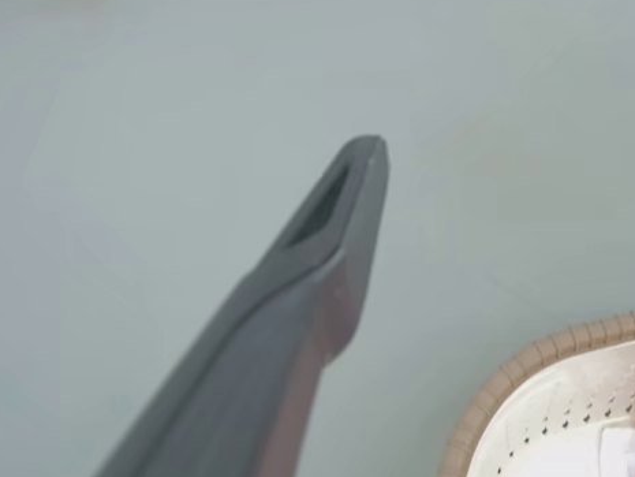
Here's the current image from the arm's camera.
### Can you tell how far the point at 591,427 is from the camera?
~36 centimeters

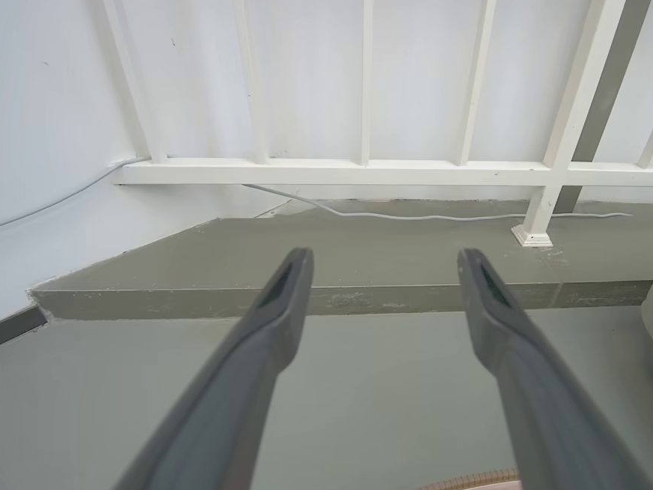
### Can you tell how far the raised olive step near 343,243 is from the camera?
~82 centimeters

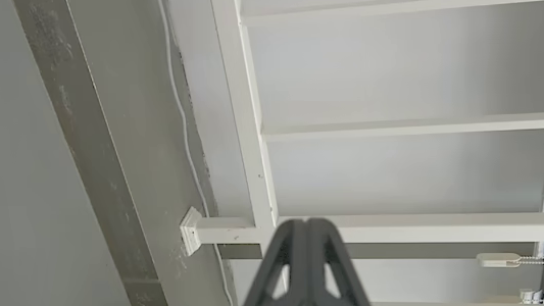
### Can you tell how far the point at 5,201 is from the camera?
~64 centimeters

